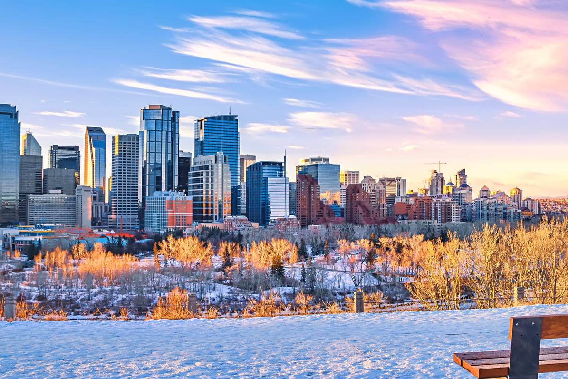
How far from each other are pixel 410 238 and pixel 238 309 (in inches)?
1214

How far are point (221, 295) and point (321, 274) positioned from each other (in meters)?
10.1

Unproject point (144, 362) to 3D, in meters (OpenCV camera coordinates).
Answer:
(-1.58, 1.99, 7.06)

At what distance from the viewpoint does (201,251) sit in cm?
6739

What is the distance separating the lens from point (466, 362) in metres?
4.34

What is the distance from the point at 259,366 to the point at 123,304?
4477 centimetres

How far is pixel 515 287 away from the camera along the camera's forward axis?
47.6ft

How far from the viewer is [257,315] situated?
1259 cm

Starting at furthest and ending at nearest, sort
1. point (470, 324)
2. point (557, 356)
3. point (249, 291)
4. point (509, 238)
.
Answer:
point (249, 291)
point (509, 238)
point (470, 324)
point (557, 356)

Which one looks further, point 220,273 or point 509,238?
point 220,273

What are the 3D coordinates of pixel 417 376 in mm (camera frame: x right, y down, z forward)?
(1355, 1903, 5858)

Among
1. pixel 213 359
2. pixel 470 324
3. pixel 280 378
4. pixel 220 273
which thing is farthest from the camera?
pixel 220 273

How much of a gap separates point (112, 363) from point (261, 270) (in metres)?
49.1

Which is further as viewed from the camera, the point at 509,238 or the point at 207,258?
the point at 207,258

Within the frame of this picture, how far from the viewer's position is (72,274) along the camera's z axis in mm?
64396

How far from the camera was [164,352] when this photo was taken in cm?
767

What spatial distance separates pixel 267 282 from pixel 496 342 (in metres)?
45.6

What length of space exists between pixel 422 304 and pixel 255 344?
16536 millimetres

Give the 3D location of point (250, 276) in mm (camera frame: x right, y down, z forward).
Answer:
(-2908, 8000, 54785)

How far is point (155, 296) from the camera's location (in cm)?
4951

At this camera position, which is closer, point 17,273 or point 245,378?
point 245,378

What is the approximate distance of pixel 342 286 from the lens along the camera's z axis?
52.2 meters

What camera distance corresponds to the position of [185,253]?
6501cm
